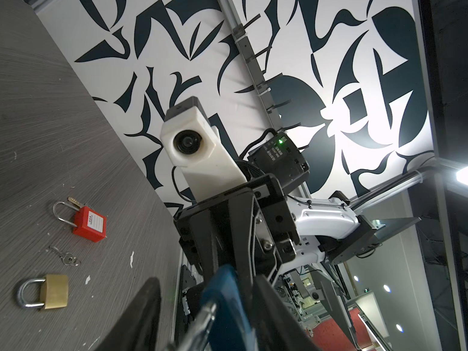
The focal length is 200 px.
If you stood in front of the camera looking at it, would the brass padlock be on your right? Return JSON.
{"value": "yes"}
If this photo were rotated 90 degrees counterclockwise, would the small key at pixel (69, 260) end up nearer the top or bottom? Return JSON.
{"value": "bottom"}
Suppose you stand behind the camera facing the same way. Which shoulder, left or right, is the small key at pixel (69, 260) farther from? Return JSON.
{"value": "right"}
